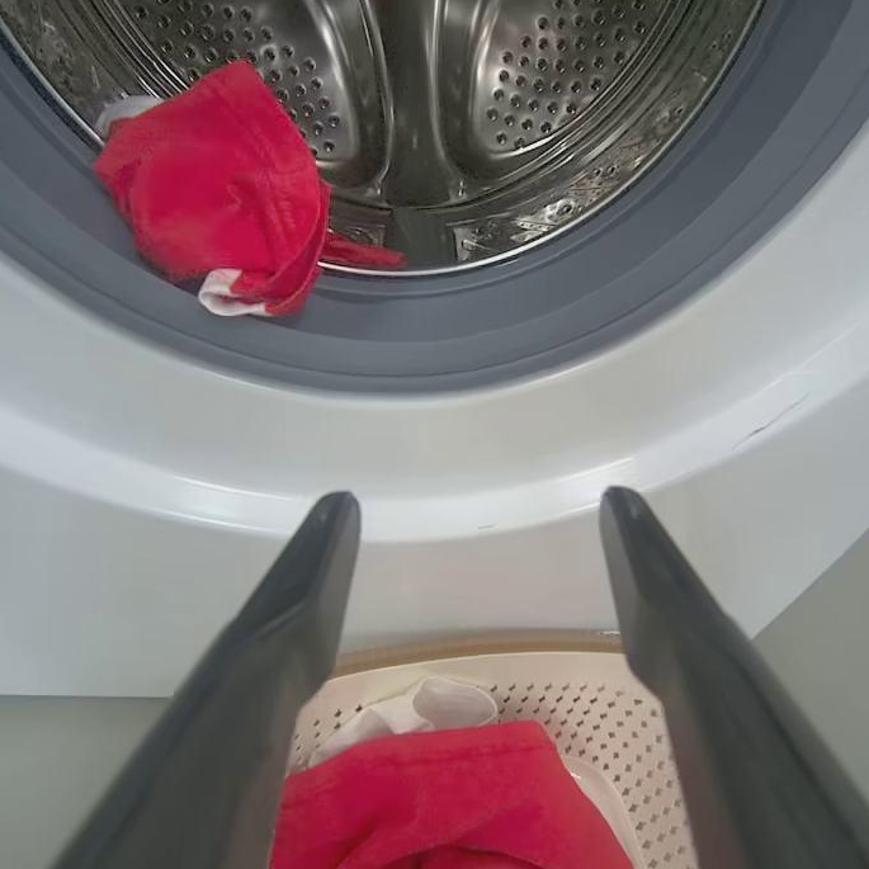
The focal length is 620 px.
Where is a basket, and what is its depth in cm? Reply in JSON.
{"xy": [579, 713], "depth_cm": 42.6}
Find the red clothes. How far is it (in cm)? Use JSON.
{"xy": [218, 185], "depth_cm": 23.0}
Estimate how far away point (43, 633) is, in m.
0.348
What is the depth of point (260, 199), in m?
0.231
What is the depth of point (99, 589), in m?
0.315
